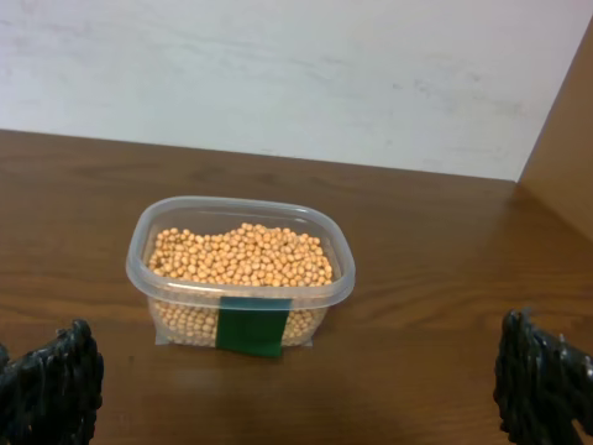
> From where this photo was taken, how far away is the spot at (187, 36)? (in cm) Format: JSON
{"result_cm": 52.0}
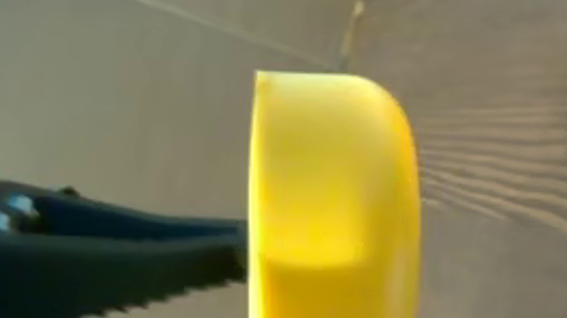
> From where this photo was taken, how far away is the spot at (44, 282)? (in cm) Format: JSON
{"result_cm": 11.9}
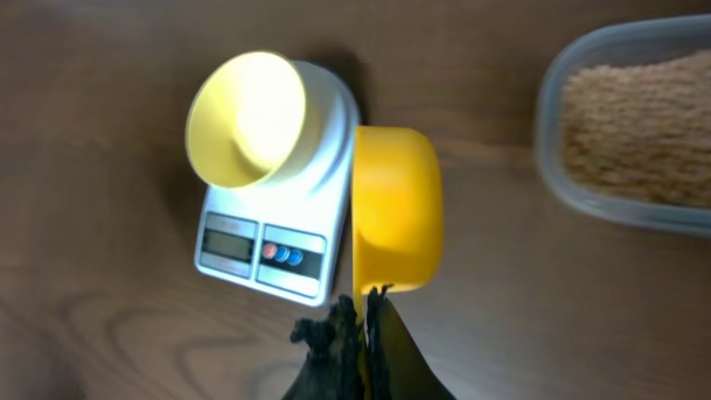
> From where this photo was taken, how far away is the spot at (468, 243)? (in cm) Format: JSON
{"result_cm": 30.3}
